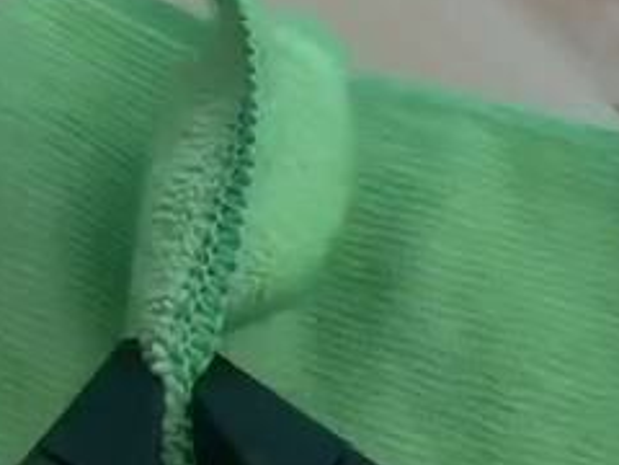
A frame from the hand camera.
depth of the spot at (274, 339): 5.9 inches.
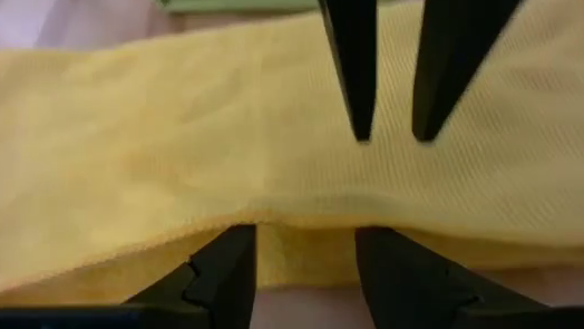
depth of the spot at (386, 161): 5.4 inches.
